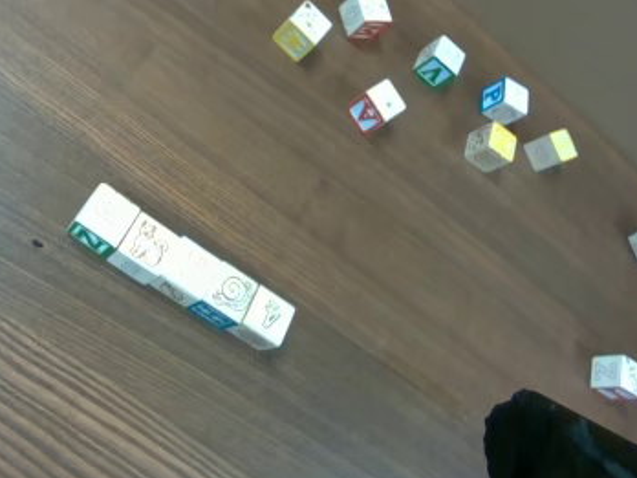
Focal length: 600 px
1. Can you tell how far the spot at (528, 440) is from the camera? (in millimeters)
97 mm.
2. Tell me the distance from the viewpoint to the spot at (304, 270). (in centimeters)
44.1 cm.
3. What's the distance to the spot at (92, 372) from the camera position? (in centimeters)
33.8 cm.
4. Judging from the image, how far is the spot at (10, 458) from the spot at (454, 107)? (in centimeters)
47.3 cm.
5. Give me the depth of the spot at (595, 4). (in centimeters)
59.2 cm.
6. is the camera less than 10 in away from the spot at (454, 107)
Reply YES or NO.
NO.
